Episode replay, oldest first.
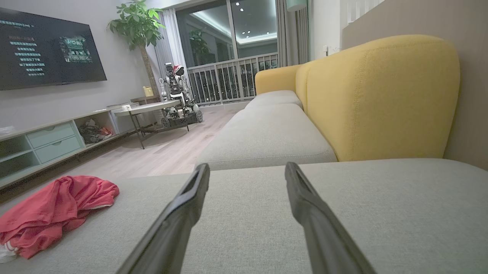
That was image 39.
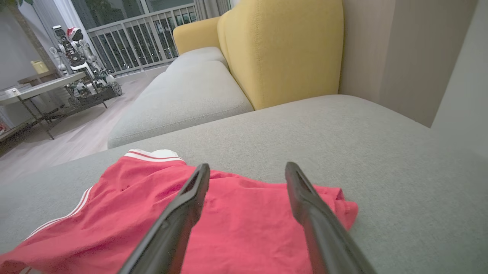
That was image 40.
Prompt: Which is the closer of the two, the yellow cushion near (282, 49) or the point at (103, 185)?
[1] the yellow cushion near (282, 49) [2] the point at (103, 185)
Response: 2

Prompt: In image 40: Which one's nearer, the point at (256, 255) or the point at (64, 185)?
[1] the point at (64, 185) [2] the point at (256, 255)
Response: 2

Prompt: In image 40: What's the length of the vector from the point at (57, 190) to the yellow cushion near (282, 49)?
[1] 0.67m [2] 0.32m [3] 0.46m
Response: 1

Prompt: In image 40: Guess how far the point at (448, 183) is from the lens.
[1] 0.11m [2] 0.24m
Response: 2

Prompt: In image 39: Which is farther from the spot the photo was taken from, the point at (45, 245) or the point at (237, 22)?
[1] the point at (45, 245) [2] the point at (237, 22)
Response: 2

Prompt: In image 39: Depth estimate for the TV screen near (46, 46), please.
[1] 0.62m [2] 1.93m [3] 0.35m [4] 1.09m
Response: 2

